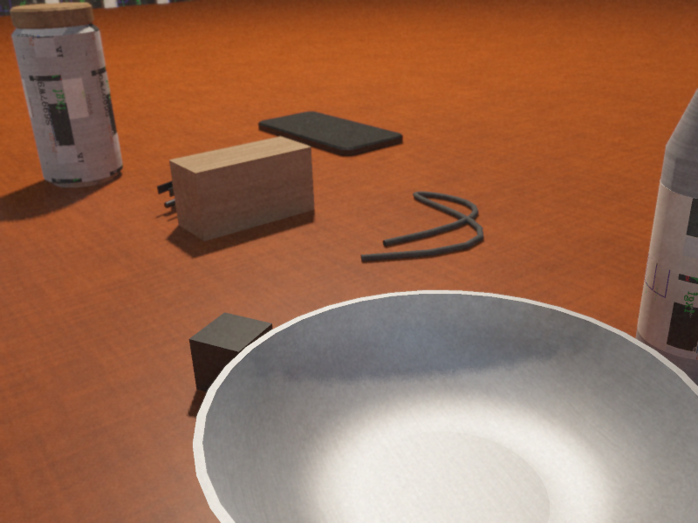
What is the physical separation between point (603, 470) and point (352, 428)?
9.4 cm

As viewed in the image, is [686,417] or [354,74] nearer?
[686,417]

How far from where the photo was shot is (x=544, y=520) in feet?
0.766

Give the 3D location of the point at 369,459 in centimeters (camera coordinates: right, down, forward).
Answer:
(0.8, 7.5, 26.4)

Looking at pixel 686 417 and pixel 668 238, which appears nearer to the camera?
pixel 686 417

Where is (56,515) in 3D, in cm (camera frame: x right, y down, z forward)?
(-10.4, 9.1, 24.9)

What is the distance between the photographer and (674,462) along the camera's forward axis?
0.228 meters

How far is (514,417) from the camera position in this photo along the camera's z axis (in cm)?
28.1

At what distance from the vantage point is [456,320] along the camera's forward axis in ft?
0.999

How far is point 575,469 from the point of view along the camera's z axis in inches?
9.98

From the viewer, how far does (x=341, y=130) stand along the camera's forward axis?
713 millimetres

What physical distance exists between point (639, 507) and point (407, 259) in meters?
0.236

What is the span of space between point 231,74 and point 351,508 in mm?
955

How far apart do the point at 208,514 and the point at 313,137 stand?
1.616ft

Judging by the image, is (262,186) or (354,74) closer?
(262,186)

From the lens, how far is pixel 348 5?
2224mm

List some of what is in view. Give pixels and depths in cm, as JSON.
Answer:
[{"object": "jar", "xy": [67, 92], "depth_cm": 55.9}]

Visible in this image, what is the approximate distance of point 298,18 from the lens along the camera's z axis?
188.7 cm
